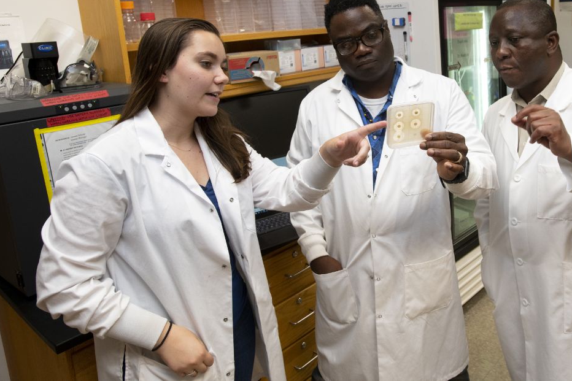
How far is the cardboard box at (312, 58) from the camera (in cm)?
257.8
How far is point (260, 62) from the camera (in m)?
2.268
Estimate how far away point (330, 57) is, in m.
2.676
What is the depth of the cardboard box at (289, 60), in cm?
246.1
